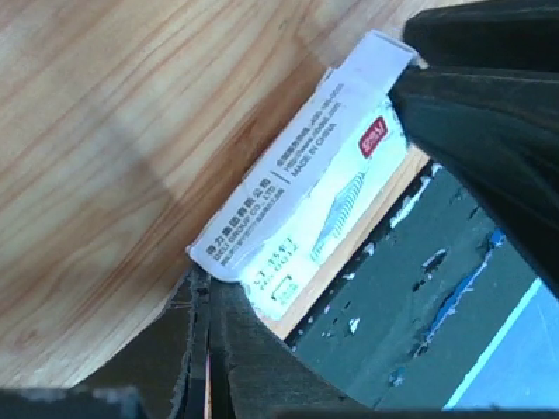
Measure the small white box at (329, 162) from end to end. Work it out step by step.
Real size ≈ 6.4 cm
Edge pixels: (235, 282), (415, 54)
Size in pixels = sqrt((415 - 235)^2 + (282 - 54)^2) = 290 px
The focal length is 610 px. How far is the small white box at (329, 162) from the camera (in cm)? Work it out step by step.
Depth = focal length * real size / size in pixels = 610 * 6.4 / 290 = 13.5 cm
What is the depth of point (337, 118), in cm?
13.3
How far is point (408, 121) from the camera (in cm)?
13.6
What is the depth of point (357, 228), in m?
0.19
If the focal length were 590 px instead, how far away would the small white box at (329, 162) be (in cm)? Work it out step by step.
Depth = focal length * real size / size in pixels = 590 * 6.4 / 290 = 13.0 cm
